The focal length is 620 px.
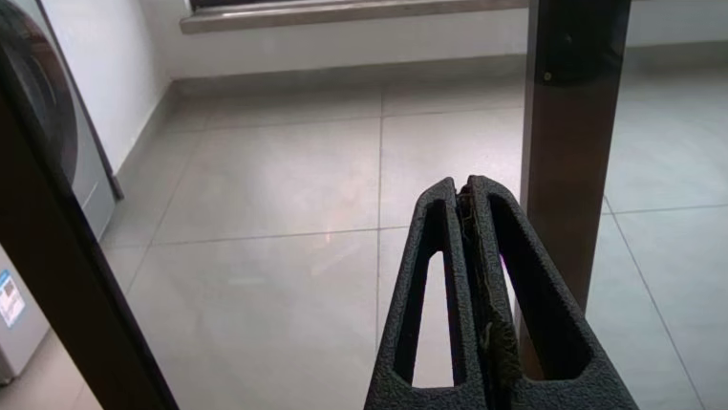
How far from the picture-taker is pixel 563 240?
0.63 m

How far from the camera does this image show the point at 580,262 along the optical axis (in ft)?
2.10

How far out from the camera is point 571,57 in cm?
49.8

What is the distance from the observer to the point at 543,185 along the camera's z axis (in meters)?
0.58

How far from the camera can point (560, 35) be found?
48.8 centimetres
